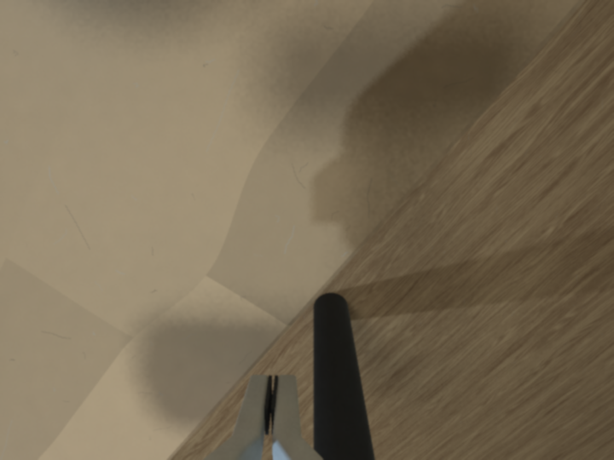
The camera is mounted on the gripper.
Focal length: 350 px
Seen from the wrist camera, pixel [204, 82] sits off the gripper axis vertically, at 4 inches up.
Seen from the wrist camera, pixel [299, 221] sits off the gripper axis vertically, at 2 inches up.
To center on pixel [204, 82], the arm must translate left.
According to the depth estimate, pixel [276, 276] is 5 inches from the camera.
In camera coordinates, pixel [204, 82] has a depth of 4 inches.
